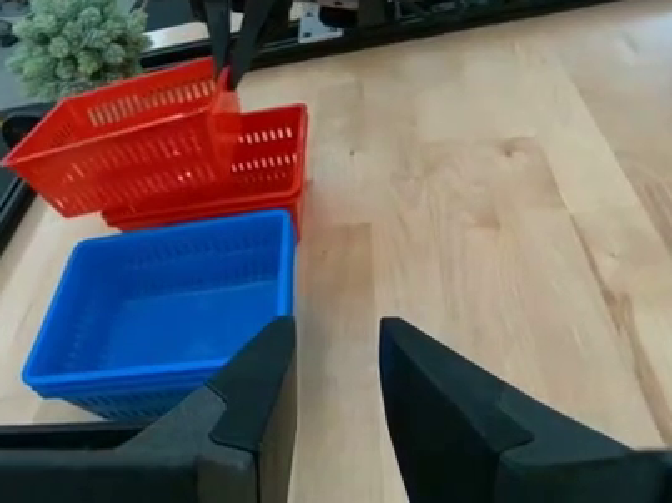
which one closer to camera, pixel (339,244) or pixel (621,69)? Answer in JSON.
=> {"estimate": "pixel (339,244)"}
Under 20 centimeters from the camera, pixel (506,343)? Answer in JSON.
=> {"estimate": false}
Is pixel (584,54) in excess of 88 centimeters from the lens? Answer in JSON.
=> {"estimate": false}
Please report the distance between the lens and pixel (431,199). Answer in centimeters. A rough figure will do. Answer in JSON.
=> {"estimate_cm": 43}
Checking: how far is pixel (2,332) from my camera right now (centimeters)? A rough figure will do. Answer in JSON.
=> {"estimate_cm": 41}
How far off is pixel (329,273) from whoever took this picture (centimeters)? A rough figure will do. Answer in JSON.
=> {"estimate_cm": 39}
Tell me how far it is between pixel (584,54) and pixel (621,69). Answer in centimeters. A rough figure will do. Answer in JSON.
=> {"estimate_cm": 4}
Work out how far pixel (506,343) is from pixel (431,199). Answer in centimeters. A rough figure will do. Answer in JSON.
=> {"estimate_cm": 14}
